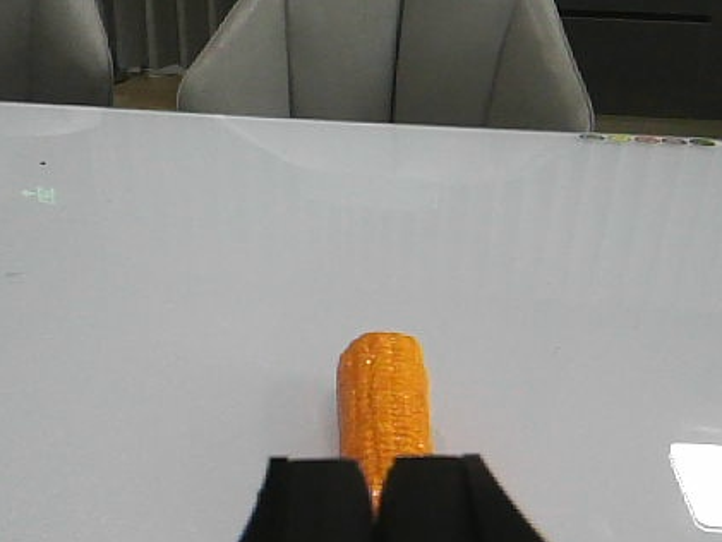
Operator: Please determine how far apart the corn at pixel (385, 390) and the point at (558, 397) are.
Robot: 12.5 cm
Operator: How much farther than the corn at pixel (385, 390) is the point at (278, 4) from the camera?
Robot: 66.5 cm
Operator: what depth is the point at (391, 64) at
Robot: 105.7 cm
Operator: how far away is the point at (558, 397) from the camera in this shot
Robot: 44.9 cm
